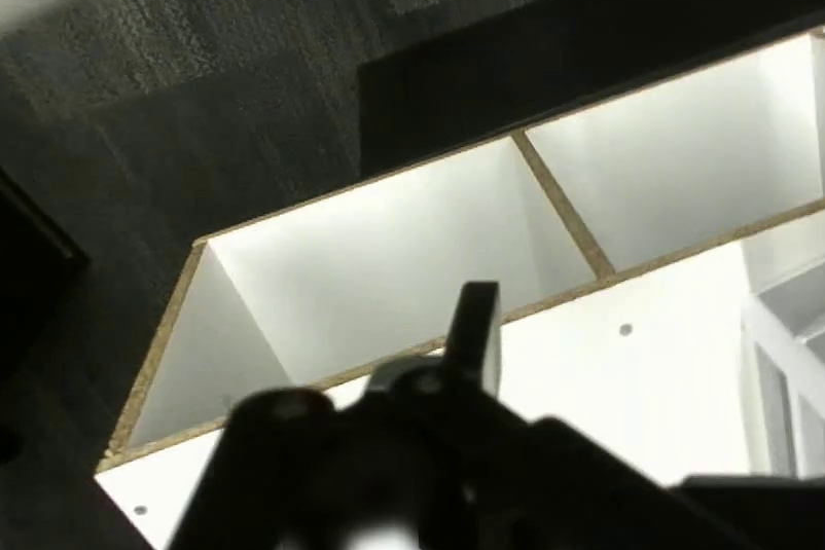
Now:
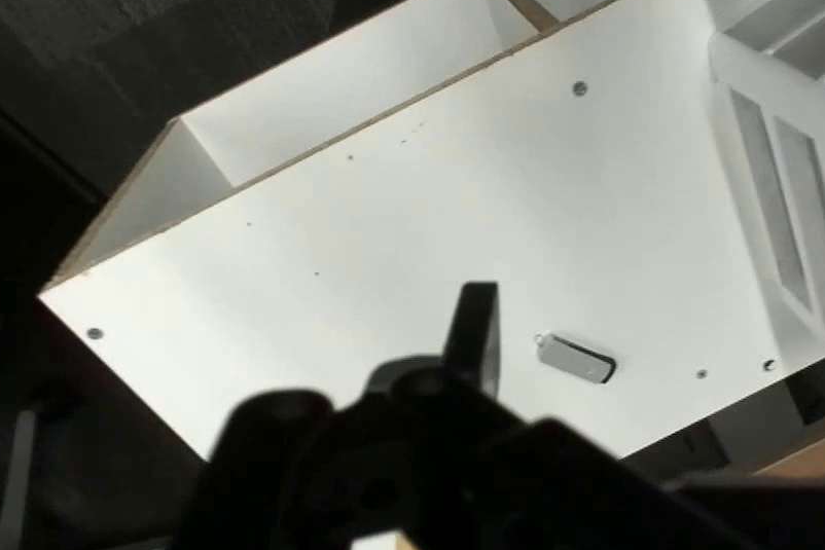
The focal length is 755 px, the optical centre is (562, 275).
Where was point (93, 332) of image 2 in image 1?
[139, 509]
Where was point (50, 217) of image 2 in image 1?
[28, 275]
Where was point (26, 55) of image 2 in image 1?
[26, 110]
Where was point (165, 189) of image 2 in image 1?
[196, 328]
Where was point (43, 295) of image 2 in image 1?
[97, 475]
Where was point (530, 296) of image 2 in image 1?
hidden
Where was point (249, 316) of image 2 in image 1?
hidden
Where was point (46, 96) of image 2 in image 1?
[40, 150]
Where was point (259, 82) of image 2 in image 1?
[290, 215]
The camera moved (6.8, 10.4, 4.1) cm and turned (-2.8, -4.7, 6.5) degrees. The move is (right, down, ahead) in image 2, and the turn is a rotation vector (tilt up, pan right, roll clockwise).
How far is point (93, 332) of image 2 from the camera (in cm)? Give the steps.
In image 1: (139, 509)
Lens distortion: small
Without the rotation = (139, 509) rotated by (2.8, 4.7, -6.5) degrees = (247, 501)
Parallax in y = 501 - 332 = 169 px
Pixels from centre = 501 - 275 = 226 px
Depth = (focal length * move down - pixels from centre * move ahead) / parallax = (755 * 10.4 - 226 * 4.1) / 169 = (7852 - 926.6) / 169 = 6925.4 / 169 = 41.0 cm
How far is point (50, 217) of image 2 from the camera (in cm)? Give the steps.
In image 1: (28, 275)
Lens distortion: small
Without the rotation = (28, 275) rotated by (2.8, 4.7, -6.5) degrees = (117, 293)
Parallax in y = 293 - 217 = 76 px
Pixels from centre = 293 - 275 = 18 px
Depth = (focal length * move down - pixels from centre * move ahead) / parallax = (755 * 10.4 - 18 * 4.1) / 76 = (7852 - 73.8) / 76 = 7778.2 / 76 = 102.3 cm
